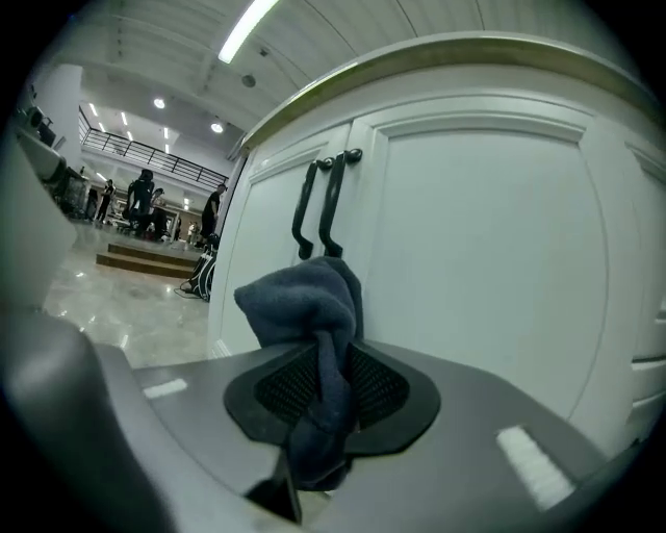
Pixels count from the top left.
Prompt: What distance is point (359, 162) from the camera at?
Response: 13.7 centimeters

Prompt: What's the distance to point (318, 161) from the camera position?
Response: 15.0 centimeters

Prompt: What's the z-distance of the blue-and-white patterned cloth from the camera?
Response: I can't find the blue-and-white patterned cloth in this picture.

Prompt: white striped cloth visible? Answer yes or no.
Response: No

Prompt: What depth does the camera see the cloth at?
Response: 9.4 centimeters

